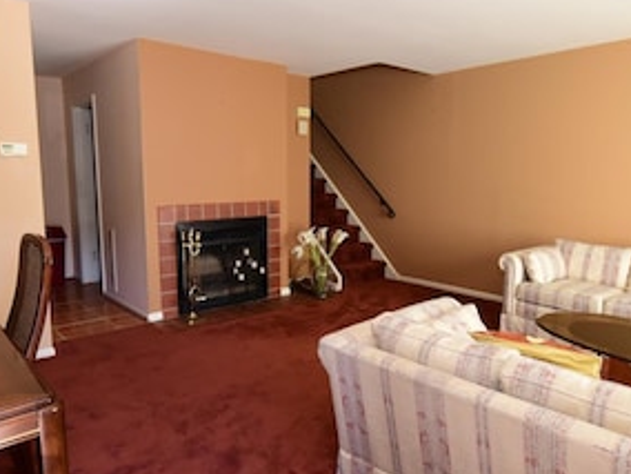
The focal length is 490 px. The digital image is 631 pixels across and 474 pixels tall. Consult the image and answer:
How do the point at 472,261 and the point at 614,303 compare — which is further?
the point at 472,261

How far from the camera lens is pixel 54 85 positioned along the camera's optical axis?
560 cm

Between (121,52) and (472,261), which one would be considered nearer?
(121,52)

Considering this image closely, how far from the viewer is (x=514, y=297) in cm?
377

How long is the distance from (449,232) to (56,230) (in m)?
4.13

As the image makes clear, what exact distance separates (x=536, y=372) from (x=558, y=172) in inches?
131

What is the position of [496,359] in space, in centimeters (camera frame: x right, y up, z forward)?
(56, -37, 150)

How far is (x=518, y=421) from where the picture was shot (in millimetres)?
1312

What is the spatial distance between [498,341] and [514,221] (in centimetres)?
315

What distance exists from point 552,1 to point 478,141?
1.88 meters

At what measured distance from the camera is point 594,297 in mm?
3361

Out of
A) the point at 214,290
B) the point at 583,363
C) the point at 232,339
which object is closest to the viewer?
the point at 583,363

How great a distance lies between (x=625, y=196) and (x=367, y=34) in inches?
95.2

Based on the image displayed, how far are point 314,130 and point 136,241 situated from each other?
10.2 feet

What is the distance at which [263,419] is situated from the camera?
2554mm

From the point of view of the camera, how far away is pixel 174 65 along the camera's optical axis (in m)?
4.07

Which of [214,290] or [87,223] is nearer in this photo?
[214,290]

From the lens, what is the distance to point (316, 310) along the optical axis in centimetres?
450

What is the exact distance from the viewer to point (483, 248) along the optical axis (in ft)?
15.9

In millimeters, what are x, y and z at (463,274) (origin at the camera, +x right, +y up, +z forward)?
(1536, -382, 5055)

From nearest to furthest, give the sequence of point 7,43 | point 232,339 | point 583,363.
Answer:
point 583,363, point 7,43, point 232,339

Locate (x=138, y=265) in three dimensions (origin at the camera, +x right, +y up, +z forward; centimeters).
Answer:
(-150, -24, 428)

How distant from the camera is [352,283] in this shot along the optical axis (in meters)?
5.53
